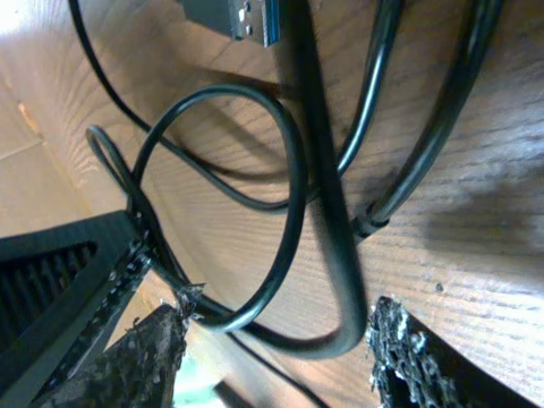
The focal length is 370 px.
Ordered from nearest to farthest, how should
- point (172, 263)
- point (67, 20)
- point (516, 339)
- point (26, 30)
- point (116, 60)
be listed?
1. point (516, 339)
2. point (172, 263)
3. point (116, 60)
4. point (67, 20)
5. point (26, 30)

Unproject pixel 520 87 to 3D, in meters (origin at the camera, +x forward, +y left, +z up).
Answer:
(0.063, -0.043, 0.020)

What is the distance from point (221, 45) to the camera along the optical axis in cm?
12.2

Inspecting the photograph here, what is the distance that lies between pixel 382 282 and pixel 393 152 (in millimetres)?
51

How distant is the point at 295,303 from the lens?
188 millimetres

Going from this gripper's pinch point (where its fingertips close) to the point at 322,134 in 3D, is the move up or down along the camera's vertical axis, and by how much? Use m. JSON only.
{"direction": "up", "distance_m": 0.054}

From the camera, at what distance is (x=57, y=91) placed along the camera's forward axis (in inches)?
15.06

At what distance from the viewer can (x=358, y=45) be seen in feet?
0.271

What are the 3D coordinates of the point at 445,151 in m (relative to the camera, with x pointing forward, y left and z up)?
(0.080, -0.038, 0.011)

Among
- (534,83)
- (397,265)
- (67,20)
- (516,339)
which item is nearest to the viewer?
(534,83)

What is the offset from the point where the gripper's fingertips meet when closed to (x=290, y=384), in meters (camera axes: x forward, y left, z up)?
(0.181, -0.016, -0.101)

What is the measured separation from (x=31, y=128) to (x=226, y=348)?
0.681 meters

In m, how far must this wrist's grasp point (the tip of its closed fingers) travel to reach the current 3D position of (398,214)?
0.049

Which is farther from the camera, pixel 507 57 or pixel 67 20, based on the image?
pixel 67 20

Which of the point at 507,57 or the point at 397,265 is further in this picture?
the point at 397,265

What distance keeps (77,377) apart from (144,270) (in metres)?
0.074

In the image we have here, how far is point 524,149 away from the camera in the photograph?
2.67 inches

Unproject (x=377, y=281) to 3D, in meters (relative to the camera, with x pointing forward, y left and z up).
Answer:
(0.125, -0.036, -0.026)

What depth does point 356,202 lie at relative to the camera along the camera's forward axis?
111 millimetres

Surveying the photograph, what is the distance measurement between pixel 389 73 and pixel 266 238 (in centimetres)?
10.7

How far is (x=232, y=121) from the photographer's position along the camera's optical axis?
5.57 inches

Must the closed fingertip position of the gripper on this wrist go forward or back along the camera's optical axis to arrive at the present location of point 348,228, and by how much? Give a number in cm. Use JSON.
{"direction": "forward", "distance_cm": 2.4}

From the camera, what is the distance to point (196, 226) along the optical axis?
24.9 cm

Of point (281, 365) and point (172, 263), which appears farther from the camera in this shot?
point (281, 365)

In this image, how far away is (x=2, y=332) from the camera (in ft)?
0.388

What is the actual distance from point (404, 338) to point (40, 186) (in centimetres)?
89.0

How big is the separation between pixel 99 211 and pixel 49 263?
0.584 metres
